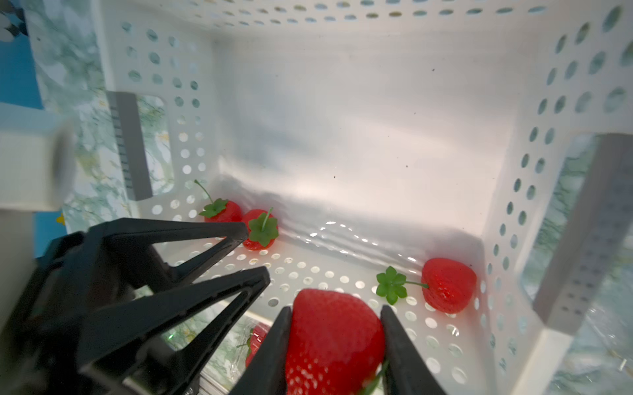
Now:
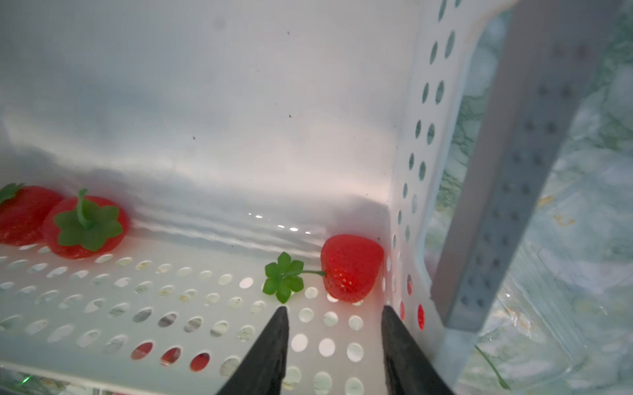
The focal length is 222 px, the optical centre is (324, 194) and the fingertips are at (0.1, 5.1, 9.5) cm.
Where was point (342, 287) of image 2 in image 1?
[445, 298]
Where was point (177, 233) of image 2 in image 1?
[307, 241]
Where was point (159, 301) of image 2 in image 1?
[305, 286]
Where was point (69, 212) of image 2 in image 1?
[256, 220]
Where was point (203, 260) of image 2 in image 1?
[326, 263]
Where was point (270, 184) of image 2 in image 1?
[385, 213]
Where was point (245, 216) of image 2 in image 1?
[361, 235]
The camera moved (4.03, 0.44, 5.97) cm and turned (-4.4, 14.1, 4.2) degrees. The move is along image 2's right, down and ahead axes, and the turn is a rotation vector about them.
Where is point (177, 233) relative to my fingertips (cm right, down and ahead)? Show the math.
Same point in image 1: (307, 241)
Lens distortion: small
With the camera's turn undone = (307, 241) rotated by (4.4, -14.1, -4.2) degrees = (254, 228)
Shift in x = 254 - 177 = 77 px
Pixels from centre = 254 - 324 = -70 px
Depth = (focal length * move right - pixels from centre * move ahead) / shift = (222 * 4.03 - (-70) * 5.97) / 77 = (894.66 - (-417.9)) / 77 = 1312.56 / 77 = 17.0 cm
Right of the camera ~ -11.4 cm
Down from the camera ~ 2.8 cm
Offset = (right, down, depth) - fingertips = (-11.4, 2.8, 17.0) - (0.1, 5.1, 9.5) = (-11.5, -2.3, 7.5) cm
Between the fingers? no
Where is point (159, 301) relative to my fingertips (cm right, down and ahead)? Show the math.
Same point in image 1: (305, 286)
Lens distortion: small
With the camera's turn undone = (305, 286) rotated by (4.4, -14.1, -4.2) degrees = (256, 274)
Shift in x = 256 - 159 = 97 px
Pixels from centre = 256 - 324 = -68 px
Depth = (focal length * move right - pixels from centre * move ahead) / shift = (222 * 4.03 - (-68) * 5.97) / 97 = (894.66 - (-405.96)) / 97 = 1300.62 / 97 = 13.4 cm
Right of the camera ~ -10.1 cm
Down from the camera ~ 6.1 cm
Offset = (right, down, depth) - fingertips = (-10.1, 6.1, 13.4) - (0.1, 5.1, 9.5) = (-10.2, 1.0, 3.9) cm
Between the fingers? no
